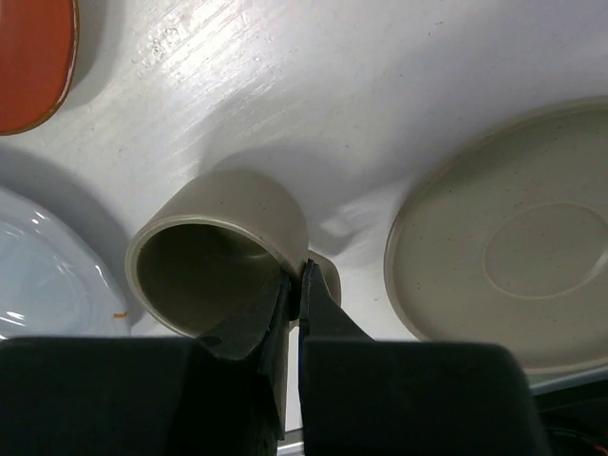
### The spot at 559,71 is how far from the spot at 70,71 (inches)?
7.0 inches.

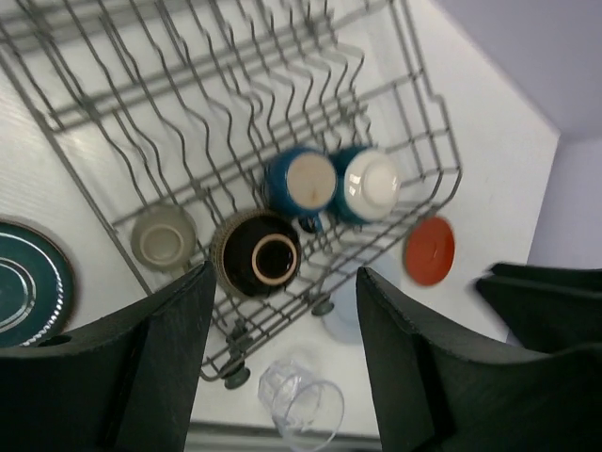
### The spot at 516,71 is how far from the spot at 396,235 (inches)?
16.3 inches.

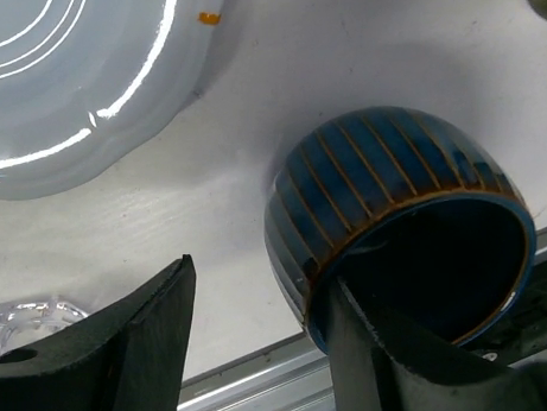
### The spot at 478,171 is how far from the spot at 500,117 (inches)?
2.9 inches.

